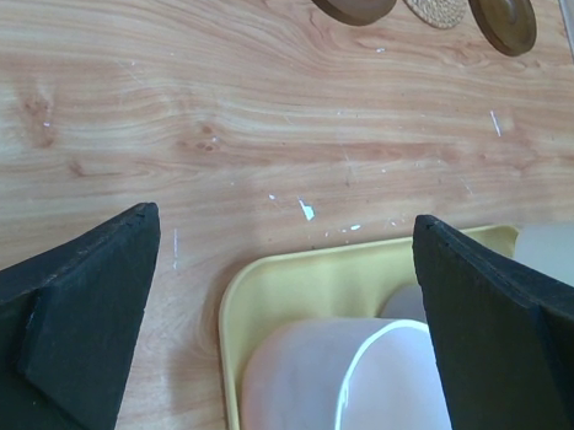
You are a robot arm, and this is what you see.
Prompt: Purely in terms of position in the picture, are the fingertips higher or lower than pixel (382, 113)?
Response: Lower.

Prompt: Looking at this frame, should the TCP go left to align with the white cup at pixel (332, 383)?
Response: No.

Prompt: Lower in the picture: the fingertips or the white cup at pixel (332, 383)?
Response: The white cup at pixel (332, 383).

